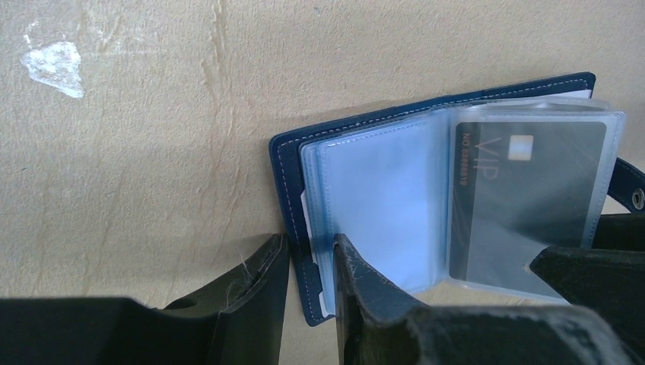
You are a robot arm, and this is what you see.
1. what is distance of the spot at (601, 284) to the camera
Roughly 115 millimetres from the viewpoint.
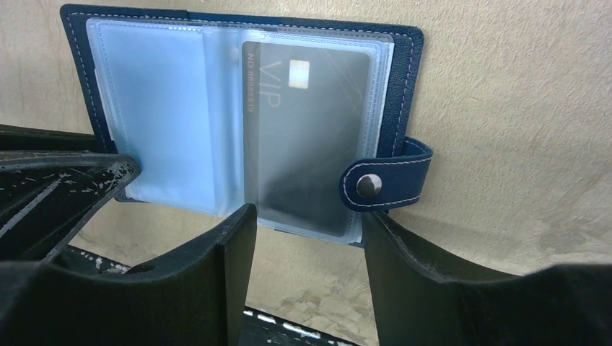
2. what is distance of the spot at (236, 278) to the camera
Roughly 108 millimetres from the viewpoint.
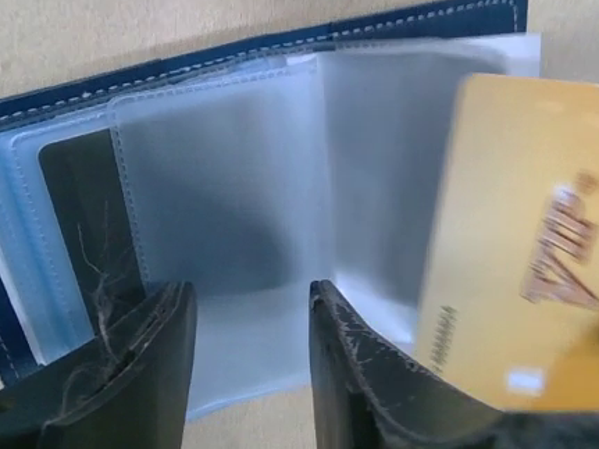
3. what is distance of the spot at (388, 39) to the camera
Roughly 162 millimetres from the viewpoint.
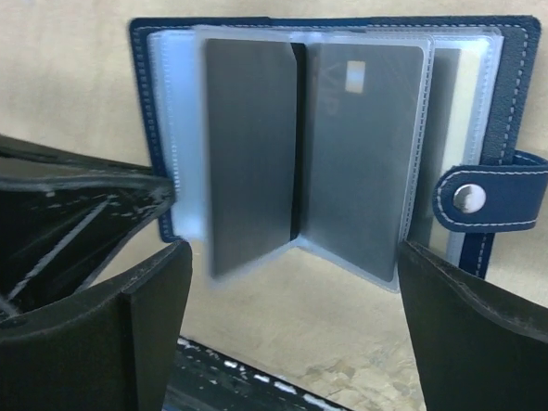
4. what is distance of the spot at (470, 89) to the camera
Roughly 122 millimetres from the viewpoint.
